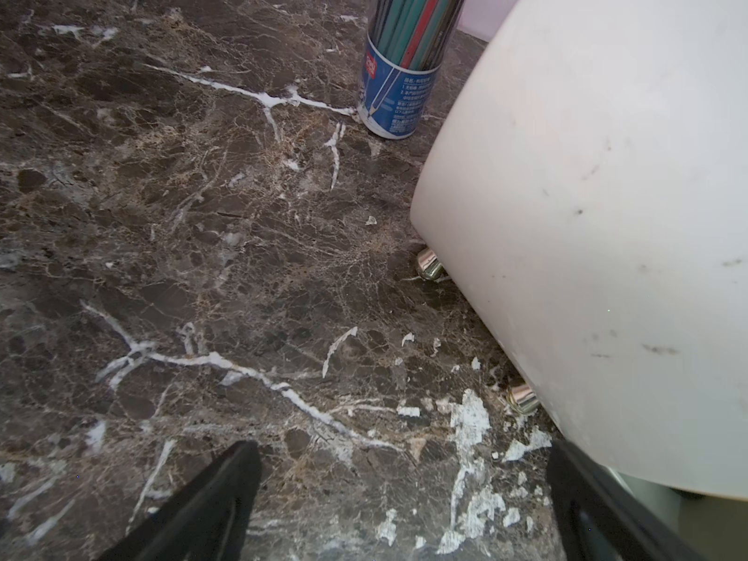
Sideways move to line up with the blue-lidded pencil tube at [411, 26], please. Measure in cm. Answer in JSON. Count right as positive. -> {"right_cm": 0.6}
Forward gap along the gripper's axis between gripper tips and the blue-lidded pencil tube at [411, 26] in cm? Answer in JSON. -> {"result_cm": 20.9}
